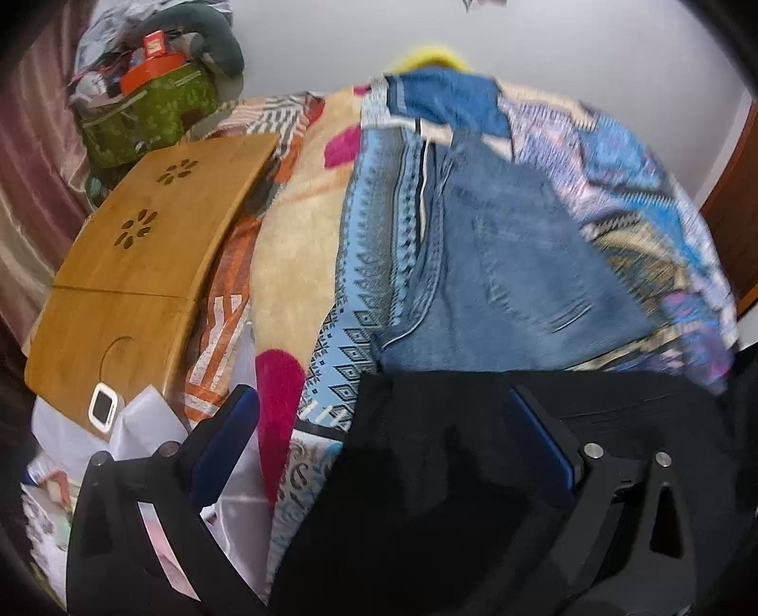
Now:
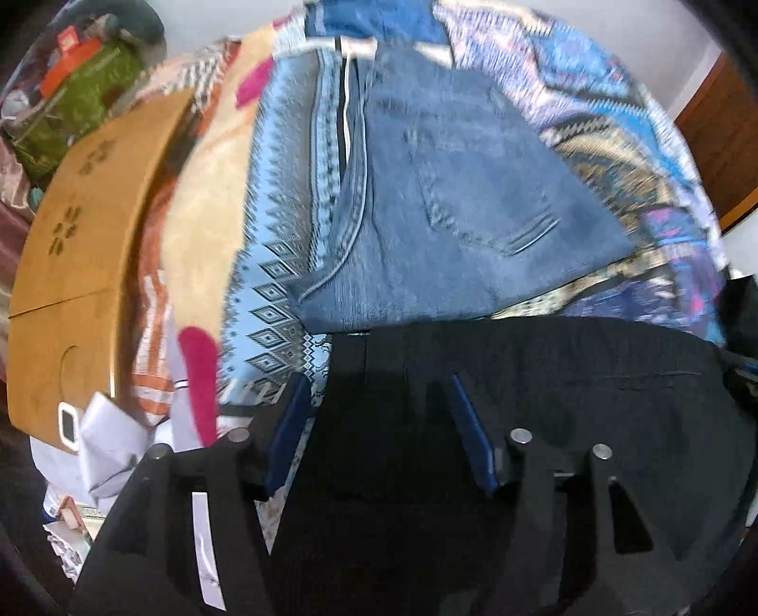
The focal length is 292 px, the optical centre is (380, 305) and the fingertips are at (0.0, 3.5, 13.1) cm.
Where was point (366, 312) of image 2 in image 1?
[436, 365]
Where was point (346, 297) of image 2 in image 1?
[420, 351]
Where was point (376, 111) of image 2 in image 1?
[452, 197]
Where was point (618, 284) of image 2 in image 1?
[636, 357]
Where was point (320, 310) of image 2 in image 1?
[398, 358]
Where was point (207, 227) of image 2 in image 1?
[300, 268]
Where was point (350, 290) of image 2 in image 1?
[424, 345]
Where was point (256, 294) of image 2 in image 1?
[345, 334]
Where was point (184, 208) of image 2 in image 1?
[278, 246]
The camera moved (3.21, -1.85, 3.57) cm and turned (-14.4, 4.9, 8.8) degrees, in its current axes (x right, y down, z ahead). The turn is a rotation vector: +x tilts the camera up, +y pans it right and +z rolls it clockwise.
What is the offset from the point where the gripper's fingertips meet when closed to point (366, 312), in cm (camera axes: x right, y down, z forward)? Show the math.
Match in image 1: (436, 365)
Lens distortion: small
Corrected for the turn = (436, 365) rotated by (14.4, -4.9, -8.8) degrees = (412, 284)
Parallax in x = 412 - 366 = 46 px
Pixels from centre = 412 - 380 = 32 px
Depth = (focal length × move right - pixels from centre × move ahead) / parallax = (292 × 3.21 - 32 × 3.57) / 46 = (937.32 - 114.24) / 46 = 823.08 / 46 = 17.9 cm
Right of the camera = (x - centre x) × depth / focal length = (366 - 380) × 17.9 / 292 = -0.9 cm
Down from the camera = (y - centre y) × depth / focal length = (312 - 305) × 17.9 / 292 = 0.4 cm
Offset = (right, down, depth) - fingertips = (-0.9, 0.4, 17.9) - (0.0, 3.5, 13.1) = (-0.9, -3.1, 4.8) cm
Between the fingers? no
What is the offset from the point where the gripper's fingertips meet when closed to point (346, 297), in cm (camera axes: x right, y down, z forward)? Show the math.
Match in image 1: (420, 351)
Lens distortion: small
Corrected for the turn = (420, 351) rotated by (14.4, -4.9, -8.8) degrees = (395, 273)
Parallax in x = 395 - 346 = 49 px
Pixels from centre = 395 - 380 = 15 px
Depth = (focal length × move right - pixels from centre × move ahead) / parallax = (292 × 3.21 - 15 × 3.57) / 49 = (937.32 - 53.55) / 49 = 883.77 / 49 = 18.0 cm
Right of the camera = (x - centre x) × depth / focal length = (346 - 380) × 18.0 / 292 = -2.1 cm
Down from the camera = (y - centre y) × depth / focal length = (297 - 305) × 18.0 / 292 = -0.5 cm
Offset = (right, down, depth) - fingertips = (-2.1, -0.5, 18.0) - (0.0, 3.5, 13.1) = (-2.1, -4.0, 4.9) cm
Between the fingers? no
